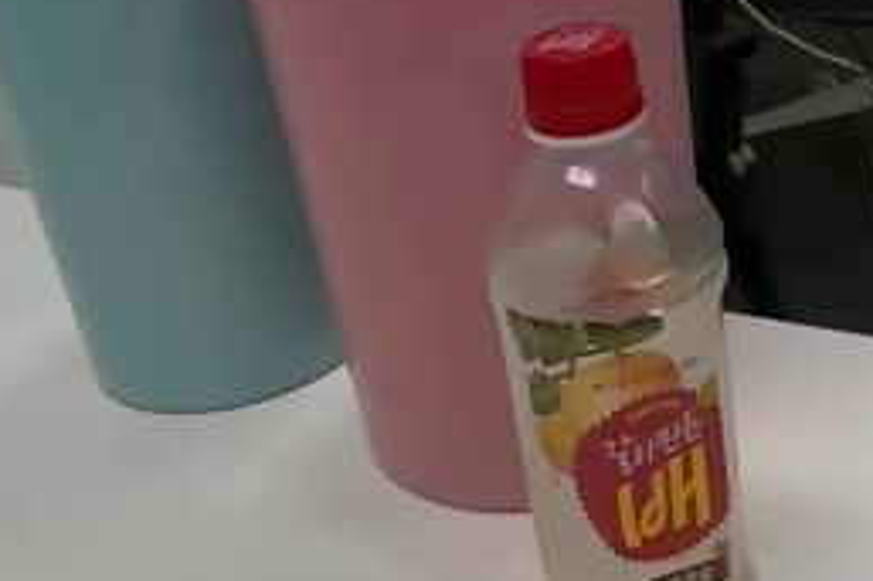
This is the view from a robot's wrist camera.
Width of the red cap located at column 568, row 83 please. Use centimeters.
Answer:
3.0
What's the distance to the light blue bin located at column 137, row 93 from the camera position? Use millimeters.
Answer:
548
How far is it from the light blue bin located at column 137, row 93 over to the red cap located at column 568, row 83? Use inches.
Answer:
10.1
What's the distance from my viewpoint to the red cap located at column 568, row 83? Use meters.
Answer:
0.345
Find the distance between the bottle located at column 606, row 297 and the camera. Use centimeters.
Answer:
35.2
